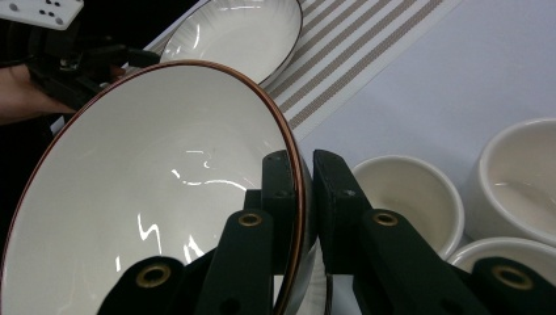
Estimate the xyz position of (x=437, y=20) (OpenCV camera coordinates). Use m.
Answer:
(0.153, -0.131, 0.270)

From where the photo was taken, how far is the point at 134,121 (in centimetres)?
15.5

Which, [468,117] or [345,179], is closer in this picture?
[345,179]

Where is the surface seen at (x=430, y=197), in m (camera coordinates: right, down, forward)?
(0.087, 0.023, 0.161)

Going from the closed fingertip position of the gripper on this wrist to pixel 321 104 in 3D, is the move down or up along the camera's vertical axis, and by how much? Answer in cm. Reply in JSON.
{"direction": "up", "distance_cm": 5.7}

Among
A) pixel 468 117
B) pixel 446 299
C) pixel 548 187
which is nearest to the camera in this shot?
pixel 446 299

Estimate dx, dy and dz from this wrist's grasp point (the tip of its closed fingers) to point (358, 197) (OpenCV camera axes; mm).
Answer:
(13, 4, -37)

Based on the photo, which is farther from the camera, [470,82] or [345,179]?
[470,82]

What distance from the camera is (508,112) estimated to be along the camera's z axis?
21.1 centimetres

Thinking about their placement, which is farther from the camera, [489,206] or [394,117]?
[394,117]

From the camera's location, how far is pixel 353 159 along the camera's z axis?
0.775 feet

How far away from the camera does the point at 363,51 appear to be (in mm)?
284

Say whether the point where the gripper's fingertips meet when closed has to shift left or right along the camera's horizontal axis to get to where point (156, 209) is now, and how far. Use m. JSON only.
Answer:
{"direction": "left", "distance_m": 0.083}

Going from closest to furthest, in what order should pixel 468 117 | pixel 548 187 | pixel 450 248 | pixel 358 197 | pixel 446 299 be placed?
pixel 446 299 < pixel 358 197 < pixel 450 248 < pixel 548 187 < pixel 468 117

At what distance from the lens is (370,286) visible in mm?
65

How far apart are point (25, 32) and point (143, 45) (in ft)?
0.607

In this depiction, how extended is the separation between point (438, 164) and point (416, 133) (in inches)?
1.22

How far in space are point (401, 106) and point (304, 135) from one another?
8.7 centimetres

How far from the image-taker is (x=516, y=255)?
0.408 feet

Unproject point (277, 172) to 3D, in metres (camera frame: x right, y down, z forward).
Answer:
(0.000, 0.005, 0.088)

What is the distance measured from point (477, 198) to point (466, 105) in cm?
11.3

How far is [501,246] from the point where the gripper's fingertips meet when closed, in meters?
0.095

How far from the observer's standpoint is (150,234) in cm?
17.2

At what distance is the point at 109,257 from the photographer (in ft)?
0.557

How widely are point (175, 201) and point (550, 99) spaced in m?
0.271

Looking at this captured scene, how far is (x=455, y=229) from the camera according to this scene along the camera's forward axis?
13.1 cm

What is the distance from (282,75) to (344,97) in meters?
0.077
